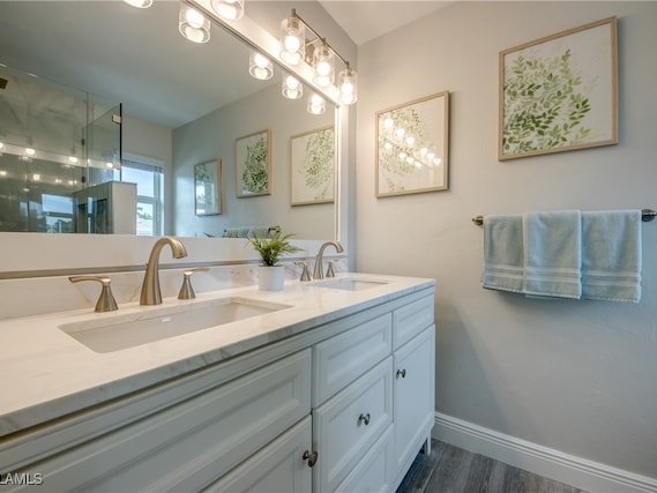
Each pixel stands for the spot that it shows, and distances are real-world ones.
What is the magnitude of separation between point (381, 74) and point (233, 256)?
1376 millimetres

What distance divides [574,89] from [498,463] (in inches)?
64.8

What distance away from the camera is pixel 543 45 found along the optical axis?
1.26 metres

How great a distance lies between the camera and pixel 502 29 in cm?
135

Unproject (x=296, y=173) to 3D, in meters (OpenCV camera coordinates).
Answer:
(-0.16, -0.36, 1.47)

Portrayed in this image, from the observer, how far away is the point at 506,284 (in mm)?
1272

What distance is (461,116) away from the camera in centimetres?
145

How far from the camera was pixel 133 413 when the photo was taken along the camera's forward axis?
1.26ft

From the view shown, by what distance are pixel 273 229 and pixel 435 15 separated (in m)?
1.40

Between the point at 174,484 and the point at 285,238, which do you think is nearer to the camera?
the point at 174,484

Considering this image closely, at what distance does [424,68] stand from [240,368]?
1.70 metres

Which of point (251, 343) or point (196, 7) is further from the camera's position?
point (196, 7)

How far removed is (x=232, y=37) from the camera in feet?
3.71

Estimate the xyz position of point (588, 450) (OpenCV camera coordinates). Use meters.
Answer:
(1.05, 0.83, 1.19)

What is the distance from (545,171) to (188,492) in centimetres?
156

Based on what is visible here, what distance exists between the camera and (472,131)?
1.43m

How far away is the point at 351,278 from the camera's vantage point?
4.87 ft

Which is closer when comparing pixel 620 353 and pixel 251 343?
pixel 251 343

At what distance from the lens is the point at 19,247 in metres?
0.68

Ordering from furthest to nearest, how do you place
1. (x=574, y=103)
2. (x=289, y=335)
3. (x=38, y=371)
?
(x=574, y=103) → (x=289, y=335) → (x=38, y=371)

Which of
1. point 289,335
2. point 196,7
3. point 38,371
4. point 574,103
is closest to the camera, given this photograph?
point 38,371

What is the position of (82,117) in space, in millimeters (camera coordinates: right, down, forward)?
(-630, -331, 769)

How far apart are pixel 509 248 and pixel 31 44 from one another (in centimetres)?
166
